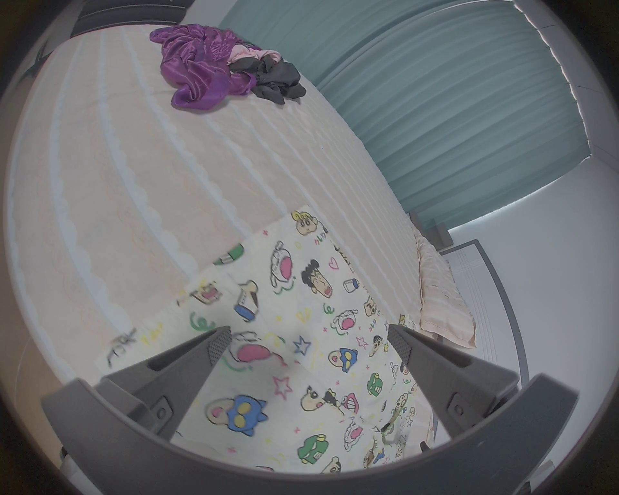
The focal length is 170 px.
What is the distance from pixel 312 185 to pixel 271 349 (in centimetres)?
29.8

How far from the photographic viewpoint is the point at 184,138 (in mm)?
166

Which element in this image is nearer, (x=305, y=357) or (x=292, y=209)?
(x=305, y=357)

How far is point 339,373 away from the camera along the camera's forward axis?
0.204m

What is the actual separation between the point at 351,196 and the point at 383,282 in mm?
255

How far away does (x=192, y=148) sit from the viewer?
17.1 centimetres

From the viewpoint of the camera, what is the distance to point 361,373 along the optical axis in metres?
0.232

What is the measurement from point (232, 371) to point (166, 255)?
12.0cm

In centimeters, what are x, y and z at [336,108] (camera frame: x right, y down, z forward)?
(22.9, -116.1, 113.3)

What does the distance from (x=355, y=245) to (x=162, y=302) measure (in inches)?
13.60

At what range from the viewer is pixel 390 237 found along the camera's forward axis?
592mm

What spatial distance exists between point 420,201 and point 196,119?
1.706 m

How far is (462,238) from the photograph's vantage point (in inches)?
44.59

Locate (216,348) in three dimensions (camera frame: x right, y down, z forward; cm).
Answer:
(-5.1, 5.7, 7.7)

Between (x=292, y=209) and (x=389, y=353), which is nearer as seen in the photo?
(x=292, y=209)

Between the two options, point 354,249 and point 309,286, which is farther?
point 354,249

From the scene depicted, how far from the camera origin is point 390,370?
0.287 metres

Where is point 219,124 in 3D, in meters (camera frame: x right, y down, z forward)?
(-0.147, -0.201, 0.215)

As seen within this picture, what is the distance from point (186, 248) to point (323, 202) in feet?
0.868

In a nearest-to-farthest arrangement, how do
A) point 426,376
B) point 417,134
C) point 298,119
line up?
point 426,376
point 298,119
point 417,134

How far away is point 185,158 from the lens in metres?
0.161

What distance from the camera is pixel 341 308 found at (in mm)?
255

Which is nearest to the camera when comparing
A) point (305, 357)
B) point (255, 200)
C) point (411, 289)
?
point (305, 357)
